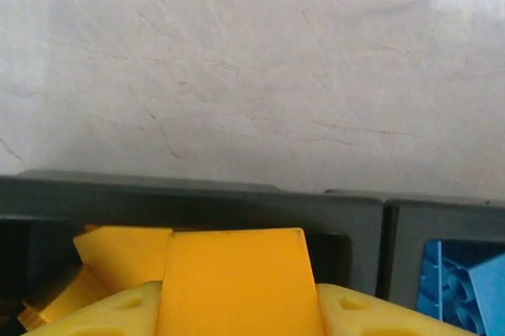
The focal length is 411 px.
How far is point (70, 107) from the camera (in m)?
0.17
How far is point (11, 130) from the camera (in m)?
0.16
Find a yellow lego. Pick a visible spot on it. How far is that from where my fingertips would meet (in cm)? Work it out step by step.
Where the fingertips would meet: at (241, 307), depth ~ 9.3 cm
Yellow lego: at (236, 261), depth ~ 8.7 cm
Forward = object depth - fingertip depth = 8.7 - 9.3 = -0.6 cm
Right of the fingertips ~ -0.1 cm
Down from the fingertips ~ -1.2 cm
Total distance = sqrt(forward**2 + right**2 + down**2) = sqrt((-0.6)**2 + (-0.1)**2 + (-1.2)**2) = 1.3 cm
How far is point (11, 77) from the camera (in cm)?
16.1
